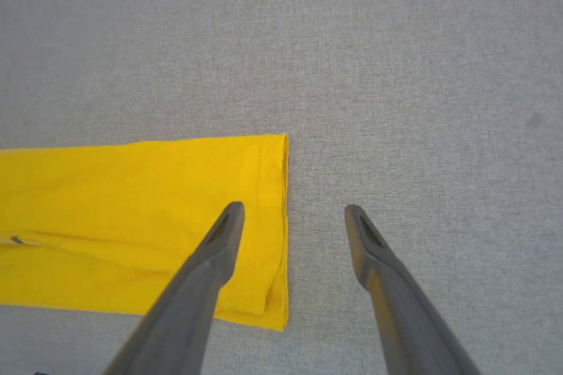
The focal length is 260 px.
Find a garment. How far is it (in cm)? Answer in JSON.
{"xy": [82, 220], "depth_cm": 20.0}
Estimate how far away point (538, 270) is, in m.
0.154
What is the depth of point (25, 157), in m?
0.220
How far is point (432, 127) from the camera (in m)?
0.174
